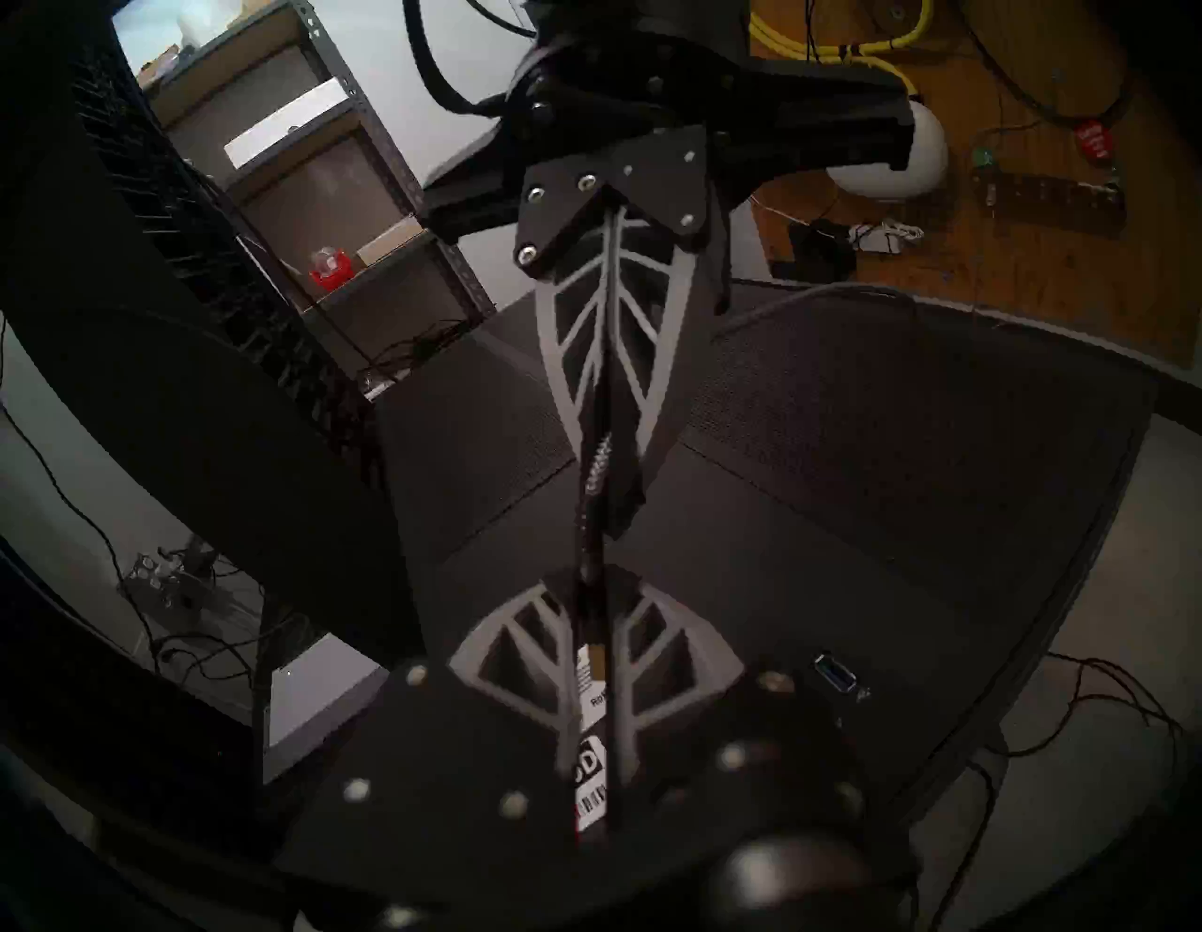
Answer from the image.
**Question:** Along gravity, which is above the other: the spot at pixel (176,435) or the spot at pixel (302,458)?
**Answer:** the spot at pixel (176,435)

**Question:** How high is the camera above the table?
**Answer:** 16.1 cm

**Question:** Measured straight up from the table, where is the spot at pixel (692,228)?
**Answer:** 13.2 cm

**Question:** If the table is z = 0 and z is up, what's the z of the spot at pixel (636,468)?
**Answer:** 9.5 cm

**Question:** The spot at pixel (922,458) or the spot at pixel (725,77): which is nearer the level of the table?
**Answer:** the spot at pixel (922,458)

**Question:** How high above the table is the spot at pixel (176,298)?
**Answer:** 20.8 cm

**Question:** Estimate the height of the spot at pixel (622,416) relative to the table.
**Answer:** 10.3 cm

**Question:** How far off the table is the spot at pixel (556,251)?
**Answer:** 13.6 cm

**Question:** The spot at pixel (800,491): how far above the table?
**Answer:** 0.0 cm

